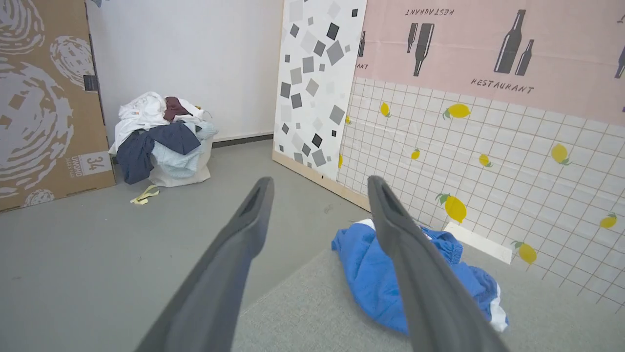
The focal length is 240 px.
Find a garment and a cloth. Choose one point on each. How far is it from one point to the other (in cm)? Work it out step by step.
Garment: at (174, 109), depth: about 116.0 cm
Cloth: at (174, 136), depth: about 107.5 cm
Offset in the image plane: about 15.2 cm
Depth offset = 116.0 - 107.5 = 8.5 cm
Distance = sqrt(offset in the image plane^2 + depth offset^2) = sqrt(15.2^2 + 8.5^2) = 17.4 cm
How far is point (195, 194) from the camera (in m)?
1.20
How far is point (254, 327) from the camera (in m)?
0.29
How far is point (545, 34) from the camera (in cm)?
65.1
